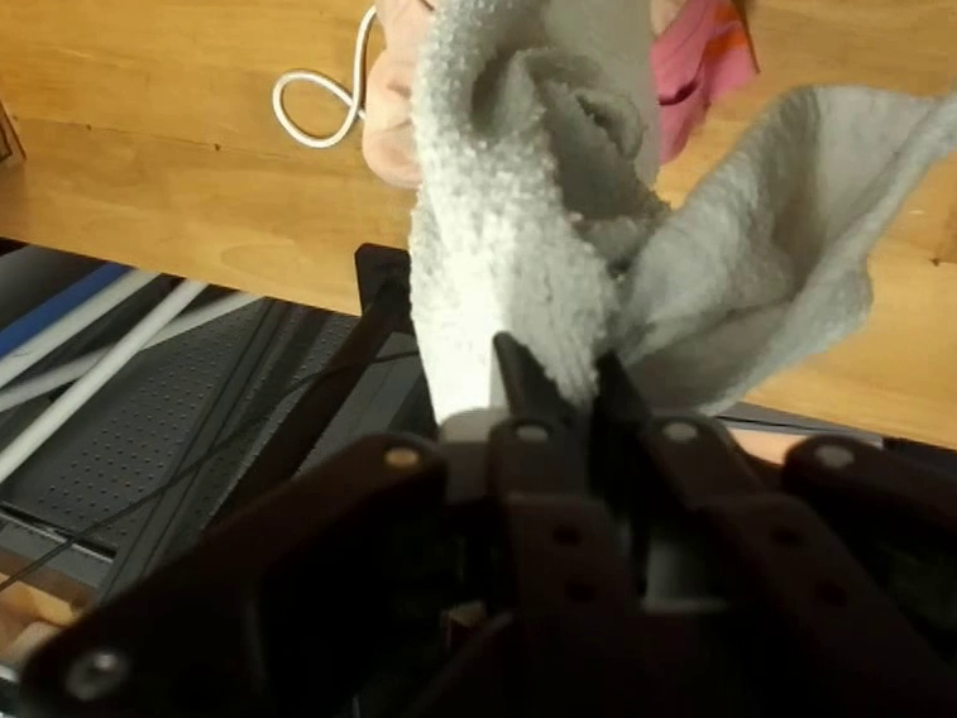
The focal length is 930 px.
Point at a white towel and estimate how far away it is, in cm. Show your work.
Pixel: (508, 212)
Opposite edges: (417, 70), (862, 320)
Size in pixels = √((862 − 417)² + (320 − 70)²) = 510 px
Actual size ≈ 9.4 cm
Distance = focal length × actual size ÷ size in pixels = 930 × 9.4 ÷ 510 = 17.1 cm
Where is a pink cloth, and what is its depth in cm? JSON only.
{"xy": [692, 79], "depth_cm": 46.8}
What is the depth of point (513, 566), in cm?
9.2
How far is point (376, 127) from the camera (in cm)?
63.7
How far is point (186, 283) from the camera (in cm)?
148.2
